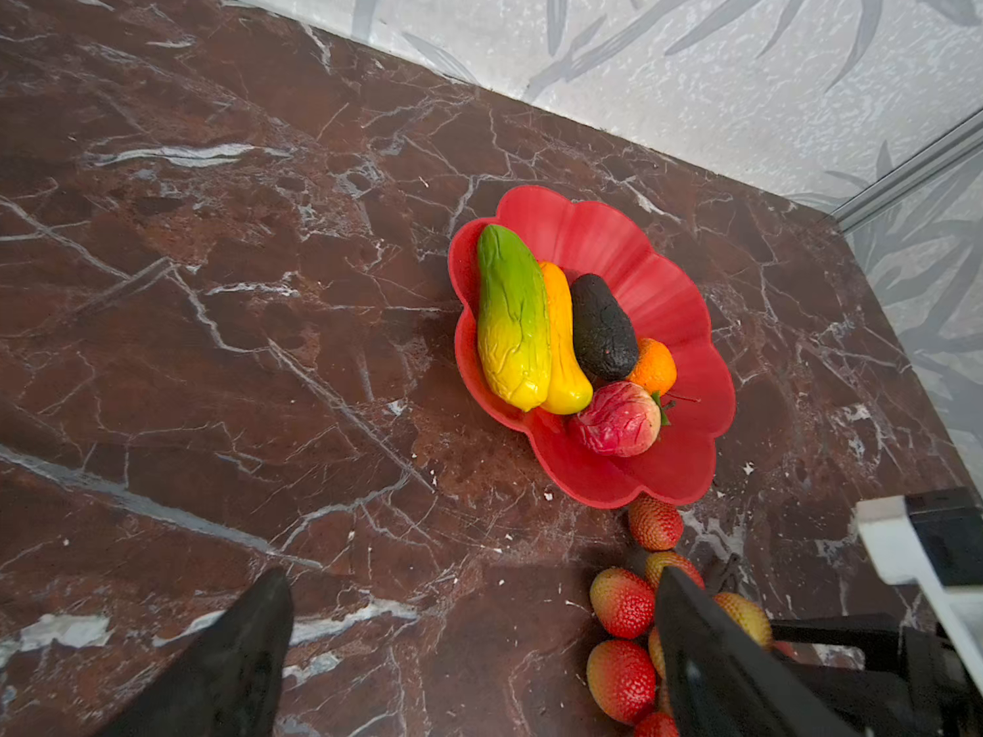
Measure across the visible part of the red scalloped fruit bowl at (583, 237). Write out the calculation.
Physical span ≈ 24.8 cm
Opposite edges: (469, 223), (714, 474)
Span in the image = √((714 − 469)² + (474 − 223)²) = 351 px
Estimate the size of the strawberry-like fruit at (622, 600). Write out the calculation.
Physical span ≈ 3.7 cm
Opposite edges: (601, 623), (643, 580)
Span in the image = √((643 − 601)² + (623 − 580)²) = 60 px
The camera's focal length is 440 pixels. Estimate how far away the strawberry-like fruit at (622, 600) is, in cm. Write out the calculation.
Distance = focal length × physical span / span in the image = 440 × 3.7 / 60 = 27.1 cm
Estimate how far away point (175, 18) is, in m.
0.370
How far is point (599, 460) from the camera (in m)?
0.318
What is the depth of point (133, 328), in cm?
26.0
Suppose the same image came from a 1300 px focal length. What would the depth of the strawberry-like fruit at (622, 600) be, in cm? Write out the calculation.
Distance = focal length × physical span / span in the image = 1300 × 3.7 / 60 = 80.2 cm
